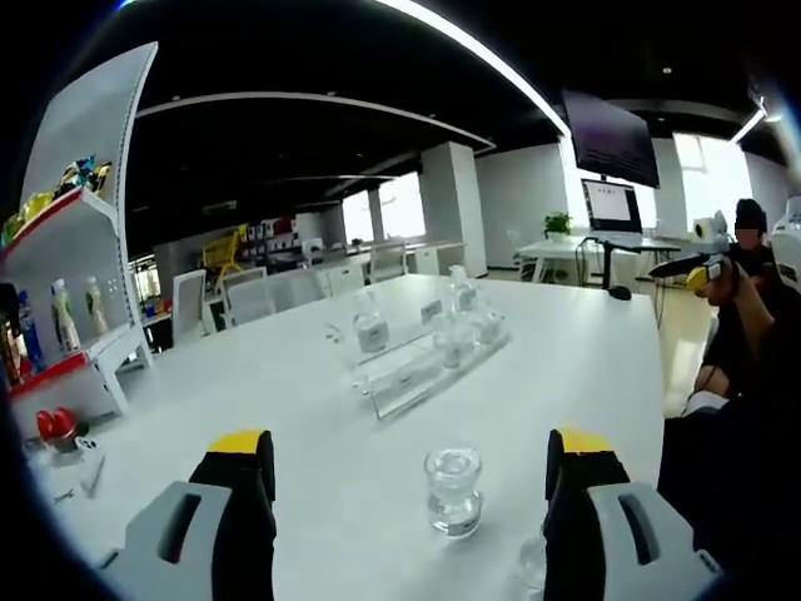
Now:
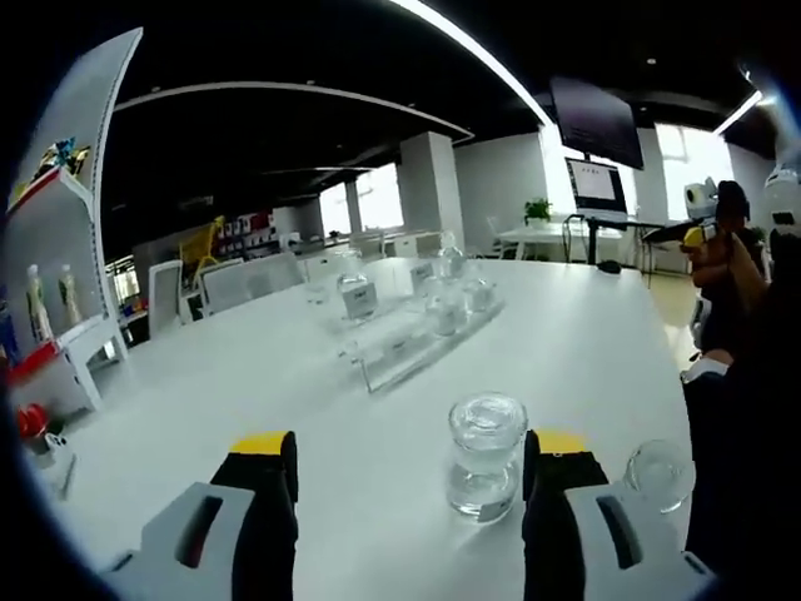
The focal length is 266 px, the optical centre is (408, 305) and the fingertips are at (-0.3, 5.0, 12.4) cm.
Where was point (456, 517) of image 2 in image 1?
[434, 532]
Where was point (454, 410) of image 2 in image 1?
[428, 459]
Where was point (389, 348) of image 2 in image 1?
[397, 382]
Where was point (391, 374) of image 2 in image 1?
[398, 403]
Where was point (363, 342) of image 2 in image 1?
[373, 376]
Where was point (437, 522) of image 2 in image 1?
[421, 536]
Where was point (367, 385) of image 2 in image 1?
[376, 411]
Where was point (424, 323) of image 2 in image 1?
[432, 357]
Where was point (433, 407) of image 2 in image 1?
[433, 437]
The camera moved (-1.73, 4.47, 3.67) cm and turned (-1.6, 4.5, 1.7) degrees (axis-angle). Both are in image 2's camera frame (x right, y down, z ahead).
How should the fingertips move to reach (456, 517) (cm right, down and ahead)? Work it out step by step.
In image 1: (434, 532)
Lens distortion: significant, but it mostly cancels in the depth
With the camera's turn undone = (434, 532) rotated by (1.6, -4.5, -1.7) degrees = (419, 518)
Shift in x = 419 − 456 = -37 px
Pixels from centre = 419 − 408 = 11 px
Depth = (focal length × move right − pixels from centre × move ahead) ÷ shift = (266 × (-1.73) − 11 × 3.67) ÷ (-37) = (-460.18 − 40.37) ÷ (-37) = -500.55 ÷ (-37) = 13.5 cm
Right of the camera ≈ 3.2 cm
Down from the camera ≈ 14.4 cm
From the fingertips = (right, down, depth) − fingertips = (3.2, 14.4, 13.5) − (-0.3, 5.0, 12.4) = (3.5, 9.4, 1.1) cm
Between the fingers? no
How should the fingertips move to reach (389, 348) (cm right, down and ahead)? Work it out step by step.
In image 1: (397, 382)
Lens distortion: too large to triangulate
Depth by eye ≈ 31.6 cm
Right of the camera = (x − centre x) × depth ÷ focal length = (389 − 408) × 31.6 ÷ 266 = -2.3 cm
Down from the camera = (y − centre y) × depth ÷ focal length = (348 − 305) × 31.6 ÷ 266 = 5.1 cm
From the fingertips = (right, down, depth) − fingertips = (-2.3, 5.1, 31.6) − (-0.3, 5.0, 12.4) = (-2.0, 0.1, 19.2) cm
Between the fingers? no
